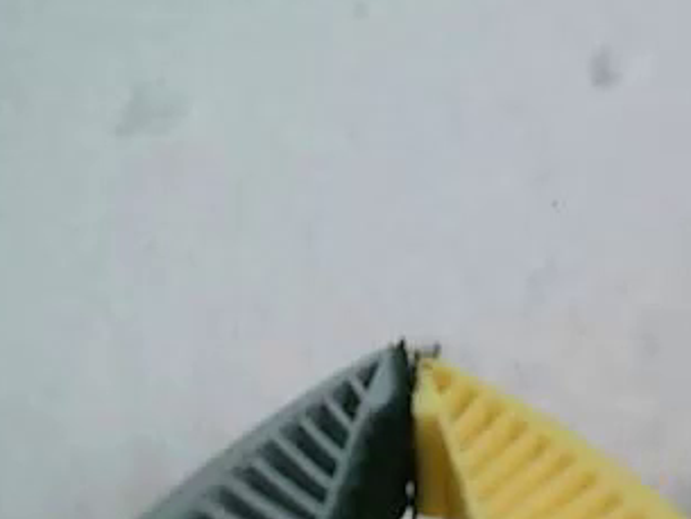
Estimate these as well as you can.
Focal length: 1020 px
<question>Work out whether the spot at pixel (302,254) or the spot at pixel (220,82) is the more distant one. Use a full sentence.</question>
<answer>Of the pair the spot at pixel (302,254) and the spot at pixel (220,82), the one farther out is the spot at pixel (220,82).</answer>
